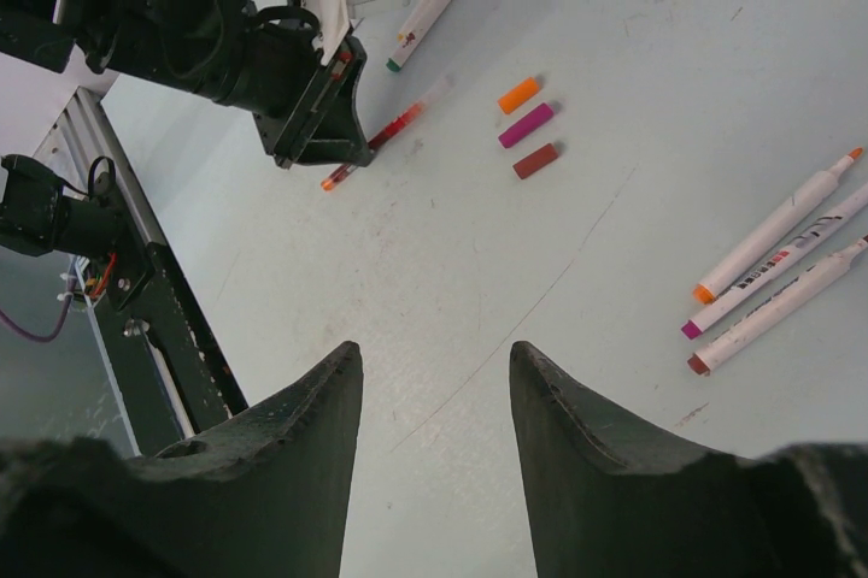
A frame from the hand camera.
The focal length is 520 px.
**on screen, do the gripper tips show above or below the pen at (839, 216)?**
The gripper tips appear below the pen at (839, 216) in the picture.

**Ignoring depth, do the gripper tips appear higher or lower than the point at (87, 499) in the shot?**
The gripper tips are higher in the shot.

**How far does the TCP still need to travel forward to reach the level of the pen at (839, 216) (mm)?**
Roughly 119 millimeters ahead of the tips.

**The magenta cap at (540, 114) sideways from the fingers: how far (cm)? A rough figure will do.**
Something like 7 centimeters right.

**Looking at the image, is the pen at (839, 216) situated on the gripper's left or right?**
Confirmed: right.

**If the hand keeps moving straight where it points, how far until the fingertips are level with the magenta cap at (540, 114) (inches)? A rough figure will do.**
About 10 inches along the axis.

